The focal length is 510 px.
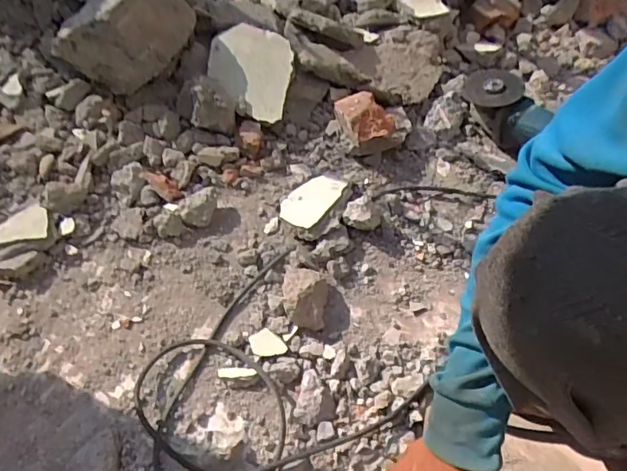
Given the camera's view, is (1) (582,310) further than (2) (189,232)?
No

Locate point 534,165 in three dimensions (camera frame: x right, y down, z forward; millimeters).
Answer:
(161, -51, 371)

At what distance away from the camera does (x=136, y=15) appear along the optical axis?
75.3 centimetres

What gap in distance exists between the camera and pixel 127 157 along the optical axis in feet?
2.435

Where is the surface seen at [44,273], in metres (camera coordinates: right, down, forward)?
(-0.358, 0.050, 0.677)

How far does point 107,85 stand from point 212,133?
199 mm

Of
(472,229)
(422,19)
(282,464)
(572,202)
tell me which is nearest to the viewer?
(572,202)

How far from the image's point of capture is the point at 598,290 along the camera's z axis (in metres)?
0.201

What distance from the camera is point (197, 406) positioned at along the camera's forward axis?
57.8 centimetres

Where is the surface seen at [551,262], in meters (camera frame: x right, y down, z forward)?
(0.102, 0.012, 0.219)

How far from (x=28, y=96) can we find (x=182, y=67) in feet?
0.818

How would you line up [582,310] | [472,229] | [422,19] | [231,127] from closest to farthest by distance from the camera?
1. [582,310]
2. [472,229]
3. [231,127]
4. [422,19]

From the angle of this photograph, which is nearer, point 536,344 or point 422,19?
point 536,344

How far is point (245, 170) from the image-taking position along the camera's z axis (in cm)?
75.3

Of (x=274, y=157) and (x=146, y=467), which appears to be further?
(x=274, y=157)

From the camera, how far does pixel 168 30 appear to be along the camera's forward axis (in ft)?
2.655

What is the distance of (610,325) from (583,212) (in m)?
0.052

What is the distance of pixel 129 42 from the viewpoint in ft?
2.458

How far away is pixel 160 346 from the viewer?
62.0 centimetres

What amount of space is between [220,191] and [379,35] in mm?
383

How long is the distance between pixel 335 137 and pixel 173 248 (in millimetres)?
296

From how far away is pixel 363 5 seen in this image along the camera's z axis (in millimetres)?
913

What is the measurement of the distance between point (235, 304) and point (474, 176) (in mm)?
388
